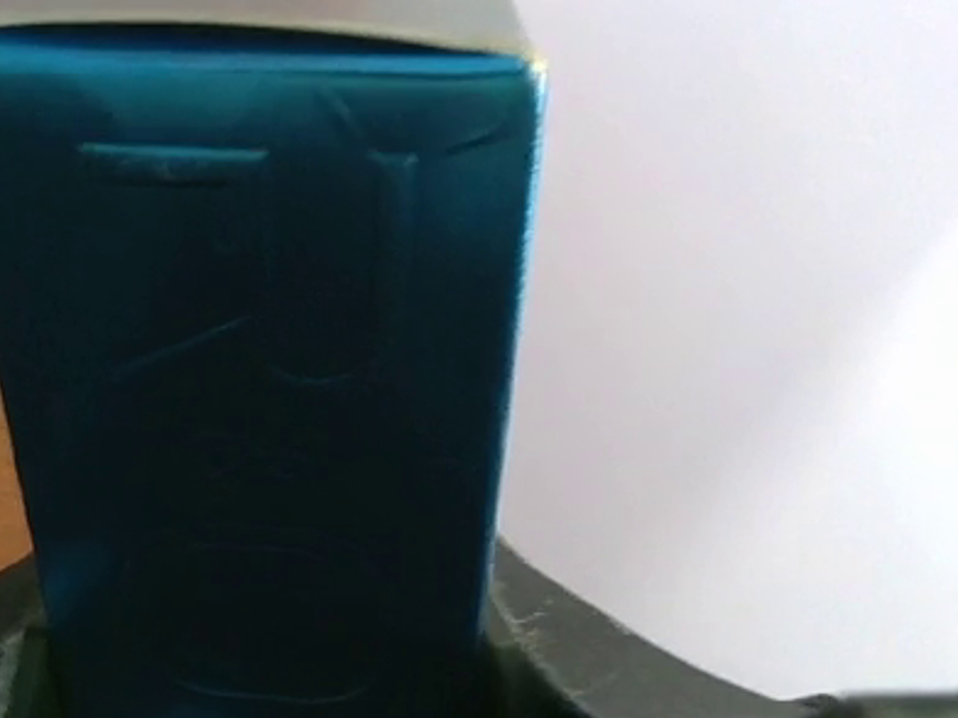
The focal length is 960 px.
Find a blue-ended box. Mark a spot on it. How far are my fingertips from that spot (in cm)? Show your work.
Where the fingertips would meet: at (291, 514), depth ≈ 14.8 cm
Blue-ended box: at (243, 128), depth ≈ 6.2 cm
Ahead = object depth - fingertip depth = 6.2 - 14.8 = -8.6 cm
Right of the fingertips ≈ 0.2 cm
Down from the fingertips ≈ -3.9 cm
Straight-line distance = √(ahead² + right² + down²) = √((-8.6)² + 0.2² + (-3.9)²) = 9.4 cm
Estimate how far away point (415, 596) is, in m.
0.081
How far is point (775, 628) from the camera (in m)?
0.661
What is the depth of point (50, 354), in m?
0.072
